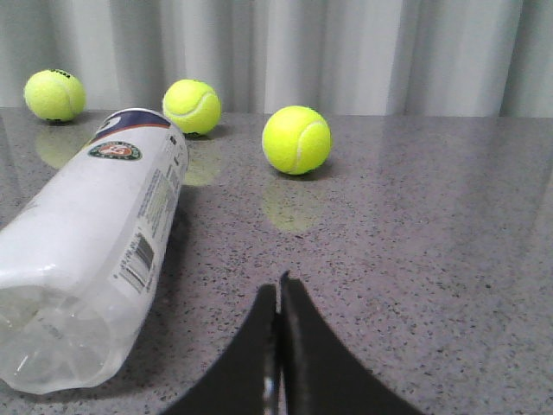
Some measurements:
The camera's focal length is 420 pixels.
the surface at (362,240) distance from lens:
31.6 cm.
the tennis can at (96,252) distance from lens:
17.7 cm.
the surface at (489,81) distance from lens:
63.2 cm.
the surface at (147,269) distance from lens:
19.6 cm.
the surface at (492,356) distance from lens:
21.8 cm.
the surface at (355,331) distance from lens:
23.0 cm.
closest between the surface at (514,192) and the surface at (323,401):
The surface at (323,401).
